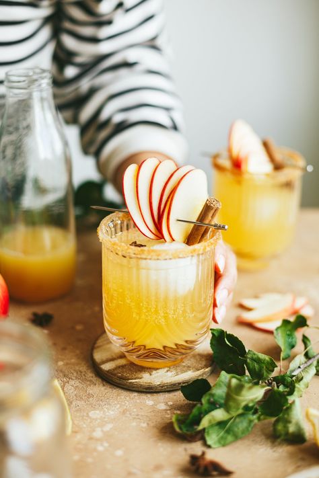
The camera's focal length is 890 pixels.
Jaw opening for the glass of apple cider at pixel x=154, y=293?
Something like 83 millimetres.
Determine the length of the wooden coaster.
Probably 87 millimetres.
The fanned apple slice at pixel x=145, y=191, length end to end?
Around 56 millimetres, longest side.
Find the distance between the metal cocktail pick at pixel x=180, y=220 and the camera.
It's about 640 millimetres away.
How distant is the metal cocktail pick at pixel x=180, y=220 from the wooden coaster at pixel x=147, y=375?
Around 117 millimetres, point to point.
